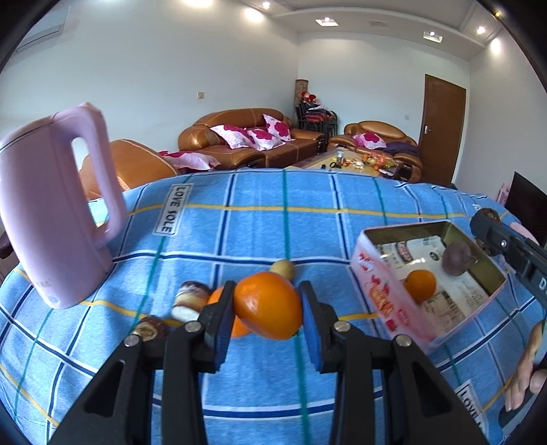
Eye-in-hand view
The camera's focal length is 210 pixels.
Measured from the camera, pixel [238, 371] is 13.7cm away.
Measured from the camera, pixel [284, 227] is 26.5cm away.
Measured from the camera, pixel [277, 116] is 303.5cm away.
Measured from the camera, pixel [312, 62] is 315.2cm away.
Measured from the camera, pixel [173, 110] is 188.5cm away.
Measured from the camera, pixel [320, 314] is 8.7cm away.
